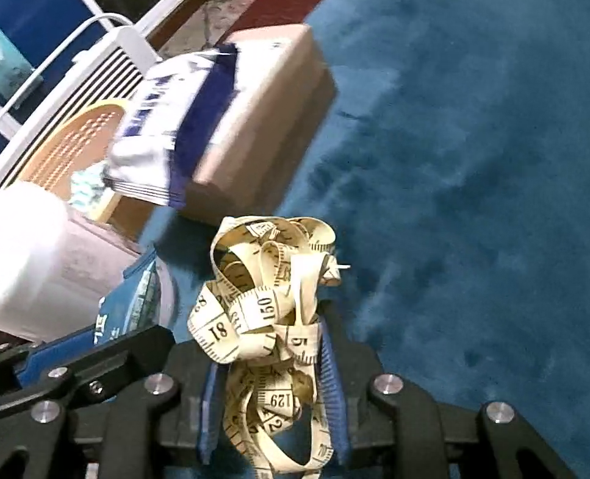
[request] Which one is more in the foreground, the surface at (194,123) or the surface at (517,13)?
[reply] surface at (194,123)
[request] When you look at this photo, can you tell me which of the two, the surface at (151,239) or the surface at (0,13), is positioned farther away from the camera that took it?
[reply] surface at (0,13)
[request] Is the distance from the camera to the surface at (547,8) smaller than the distance from the camera to the surface at (382,293)? (Y/N)
[reply] N
[request] Estimate how far the surface at (290,370) lies from the surface at (517,13) in the physical scene. Measure in inches.
[reply] 18.6
